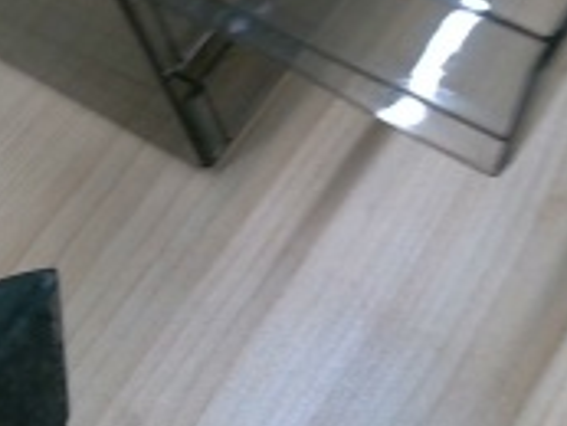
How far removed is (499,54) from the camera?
215 millimetres

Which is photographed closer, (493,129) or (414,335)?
(414,335)

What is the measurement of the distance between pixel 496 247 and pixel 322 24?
89 mm

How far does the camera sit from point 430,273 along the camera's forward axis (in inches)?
7.36

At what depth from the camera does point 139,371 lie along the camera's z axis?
0.186 m

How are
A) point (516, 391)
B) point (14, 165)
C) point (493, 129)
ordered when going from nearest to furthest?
point (516, 391), point (493, 129), point (14, 165)

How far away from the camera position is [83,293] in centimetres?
20.0

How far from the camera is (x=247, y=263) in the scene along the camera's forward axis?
196 mm

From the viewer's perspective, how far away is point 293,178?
206 mm

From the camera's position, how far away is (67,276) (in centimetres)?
20.3

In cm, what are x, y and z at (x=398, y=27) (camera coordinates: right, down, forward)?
(3.5, -5.6, 22.5)

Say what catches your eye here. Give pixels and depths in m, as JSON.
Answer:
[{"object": "box", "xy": [50, 24], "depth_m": 0.185}]

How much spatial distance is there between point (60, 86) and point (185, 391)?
0.108m

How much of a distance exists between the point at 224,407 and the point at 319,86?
100mm

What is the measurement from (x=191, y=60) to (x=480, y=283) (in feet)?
0.302

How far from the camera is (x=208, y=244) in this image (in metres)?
0.201

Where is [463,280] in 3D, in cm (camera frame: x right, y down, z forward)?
(4.6, 1.8, 18.5)

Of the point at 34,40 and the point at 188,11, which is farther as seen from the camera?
the point at 34,40
